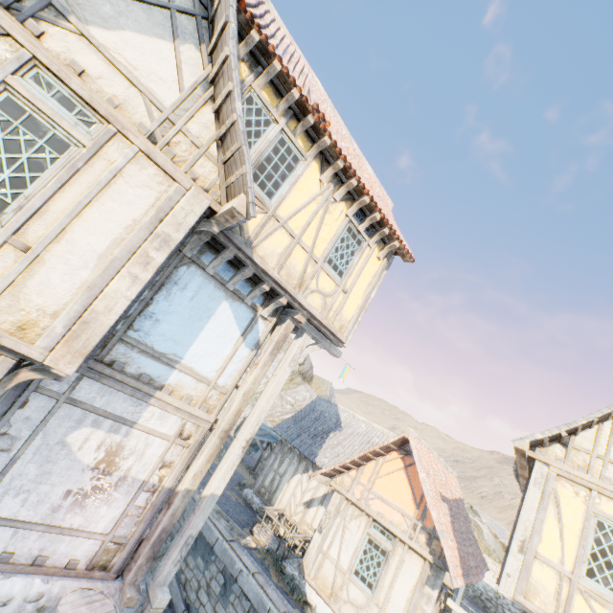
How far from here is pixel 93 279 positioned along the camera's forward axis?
153 inches

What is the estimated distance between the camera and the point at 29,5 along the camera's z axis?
11.9 ft

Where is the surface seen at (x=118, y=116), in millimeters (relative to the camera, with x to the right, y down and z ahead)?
(-2535, -2561, 4129)

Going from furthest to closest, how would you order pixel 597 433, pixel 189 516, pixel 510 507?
1. pixel 510 507
2. pixel 597 433
3. pixel 189 516

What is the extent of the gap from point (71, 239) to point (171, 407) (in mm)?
3356

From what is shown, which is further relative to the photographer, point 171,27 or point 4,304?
point 171,27

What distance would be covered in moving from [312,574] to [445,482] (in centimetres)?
634

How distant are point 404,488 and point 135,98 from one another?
1228 cm

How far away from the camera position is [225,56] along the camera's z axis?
168 inches

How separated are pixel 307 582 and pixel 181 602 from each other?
4211 mm

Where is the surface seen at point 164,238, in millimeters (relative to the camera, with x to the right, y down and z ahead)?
(-2027, -962, 4367)

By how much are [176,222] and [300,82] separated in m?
4.88

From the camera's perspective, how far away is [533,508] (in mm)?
7305

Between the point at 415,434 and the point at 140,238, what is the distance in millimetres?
10295

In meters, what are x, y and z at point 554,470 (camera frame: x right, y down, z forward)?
(6.00, 3.98, 7.42)

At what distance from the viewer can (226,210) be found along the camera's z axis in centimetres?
448

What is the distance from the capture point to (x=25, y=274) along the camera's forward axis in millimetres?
3564

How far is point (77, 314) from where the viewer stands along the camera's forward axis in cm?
382

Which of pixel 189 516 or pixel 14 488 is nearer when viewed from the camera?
pixel 14 488

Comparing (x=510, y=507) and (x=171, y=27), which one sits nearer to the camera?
(x=171, y=27)

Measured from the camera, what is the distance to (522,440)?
293 inches

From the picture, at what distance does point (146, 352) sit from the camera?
213 inches

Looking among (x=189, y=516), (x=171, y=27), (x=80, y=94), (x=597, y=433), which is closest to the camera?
(x=80, y=94)
